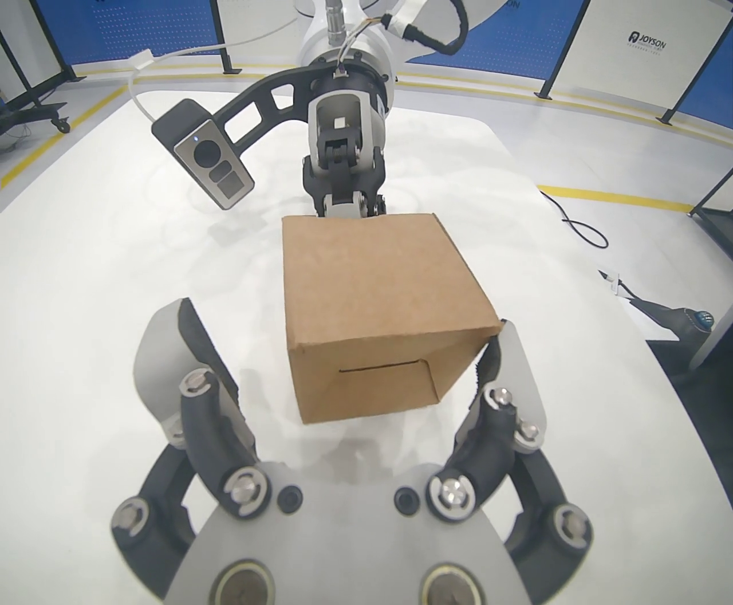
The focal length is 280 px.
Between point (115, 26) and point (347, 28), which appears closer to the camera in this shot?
point (347, 28)

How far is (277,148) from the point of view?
13.37 inches

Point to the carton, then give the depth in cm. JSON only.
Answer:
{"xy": [371, 287], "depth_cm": 10.9}

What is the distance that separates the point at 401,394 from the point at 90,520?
6.43 inches

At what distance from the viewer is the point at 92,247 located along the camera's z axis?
0.220 meters

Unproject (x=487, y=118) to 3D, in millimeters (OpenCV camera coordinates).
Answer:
(1062, -1458, 2041)

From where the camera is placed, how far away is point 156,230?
0.778 feet

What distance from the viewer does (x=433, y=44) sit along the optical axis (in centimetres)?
14.9

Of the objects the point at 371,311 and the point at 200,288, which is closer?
the point at 371,311

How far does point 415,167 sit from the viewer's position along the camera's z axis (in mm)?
344

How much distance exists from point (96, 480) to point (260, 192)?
262 millimetres

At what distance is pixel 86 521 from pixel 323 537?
15.0 cm

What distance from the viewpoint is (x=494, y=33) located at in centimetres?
215.5

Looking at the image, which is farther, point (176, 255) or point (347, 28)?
point (176, 255)

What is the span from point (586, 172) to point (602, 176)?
0.368 ft

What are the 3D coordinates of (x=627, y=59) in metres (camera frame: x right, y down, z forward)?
(2.574, -2.295, 2.171)

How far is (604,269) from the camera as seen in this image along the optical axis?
1145mm

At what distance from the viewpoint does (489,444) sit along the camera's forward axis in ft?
0.229
